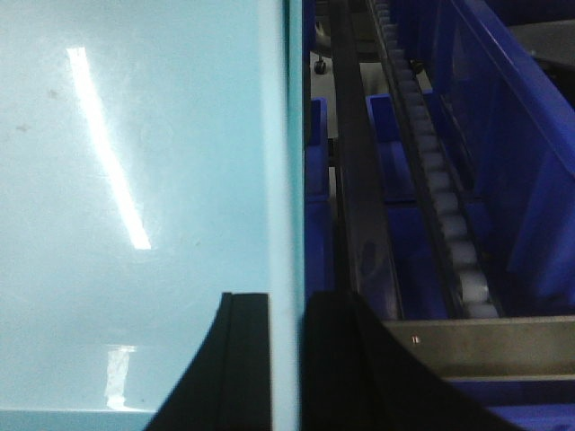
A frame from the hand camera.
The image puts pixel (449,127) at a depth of 24.6 in.
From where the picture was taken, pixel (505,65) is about 14.4 in away.
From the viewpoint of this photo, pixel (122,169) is 8.1 in away.
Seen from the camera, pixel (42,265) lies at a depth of 7.9 in.
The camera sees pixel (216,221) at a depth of 7.9 in.
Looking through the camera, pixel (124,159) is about 8.1 in away.
